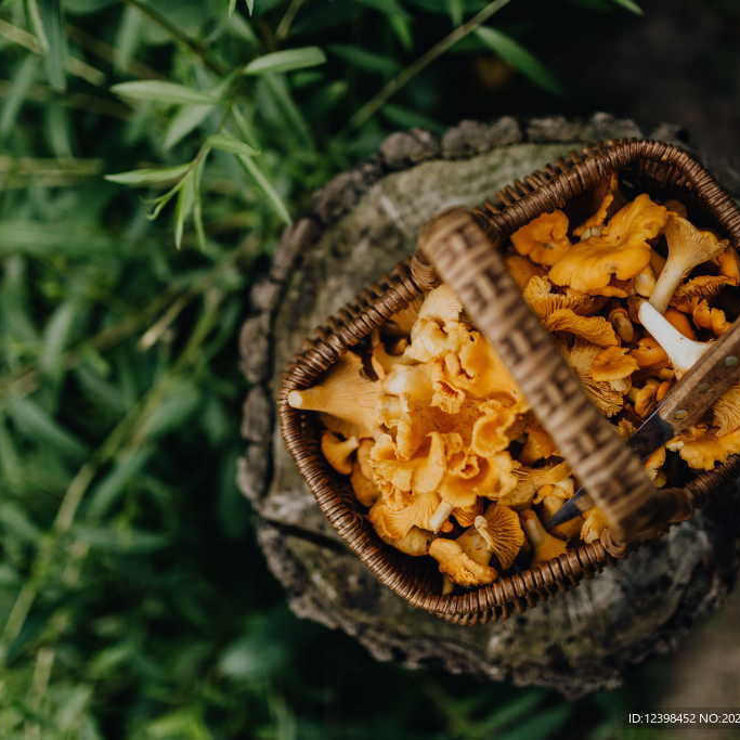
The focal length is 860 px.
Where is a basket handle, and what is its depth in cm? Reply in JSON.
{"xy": [540, 368], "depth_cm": 38.2}
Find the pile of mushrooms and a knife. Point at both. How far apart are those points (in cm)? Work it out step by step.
Pile of mushrooms: pixel (484, 426), depth ≈ 43.7 cm
Knife: pixel (715, 364), depth ≈ 42.7 cm
Difference across the image ≈ 11.7 cm
Depth difference = 43.7 - 42.7 = 1.0 cm
Total distance = sqrt(difference across the image^2 + depth difference^2) = sqrt(11.7^2 + 1.0^2) = 11.7 cm
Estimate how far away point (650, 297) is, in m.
0.47
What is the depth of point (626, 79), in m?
0.81
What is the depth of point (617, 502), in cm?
38.2
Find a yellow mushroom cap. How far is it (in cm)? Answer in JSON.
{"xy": [612, 249], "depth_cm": 45.4}
